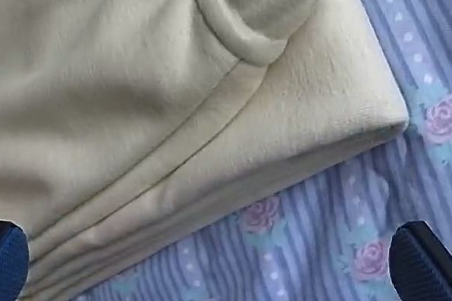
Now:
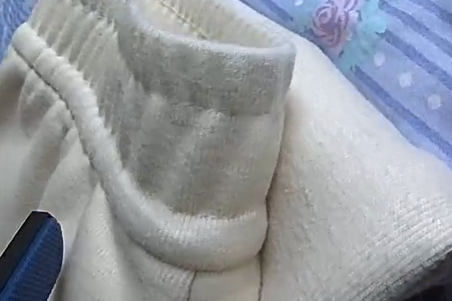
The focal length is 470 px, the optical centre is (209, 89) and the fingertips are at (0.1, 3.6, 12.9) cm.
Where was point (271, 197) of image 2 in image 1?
[294, 35]
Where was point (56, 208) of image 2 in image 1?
out of view
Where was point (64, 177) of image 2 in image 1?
out of view
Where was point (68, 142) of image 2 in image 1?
out of view
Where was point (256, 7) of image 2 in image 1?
out of view
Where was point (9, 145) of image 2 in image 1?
out of view
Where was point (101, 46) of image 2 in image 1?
out of view
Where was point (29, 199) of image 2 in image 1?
out of view
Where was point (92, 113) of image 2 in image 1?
out of view
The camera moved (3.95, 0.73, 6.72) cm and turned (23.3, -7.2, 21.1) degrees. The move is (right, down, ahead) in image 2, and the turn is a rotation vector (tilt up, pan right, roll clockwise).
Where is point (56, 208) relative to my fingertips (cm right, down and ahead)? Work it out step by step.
Match in image 1: out of view, so can't triangulate
Depth by eye ≈ 14.1 cm
Right of the camera ≈ -4.9 cm
Down from the camera ≈ 3.8 cm
From the fingertips = (right, down, depth) − fingertips = (-4.9, 3.8, 14.1) − (0.1, 3.6, 12.9) = (-5.0, 0.2, 1.2) cm
Between the fingers? maybe
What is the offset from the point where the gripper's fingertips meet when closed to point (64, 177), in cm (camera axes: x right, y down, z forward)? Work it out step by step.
Match in image 1: out of view, so can't triangulate
Depth by eye ≈ 14.2 cm
Right of the camera ≈ -4.6 cm
Down from the camera ≈ 2.8 cm
From the fingertips = (right, down, depth) − fingertips = (-4.6, 2.8, 14.2) − (0.1, 3.6, 12.9) = (-4.7, -0.8, 1.3) cm
Between the fingers? maybe
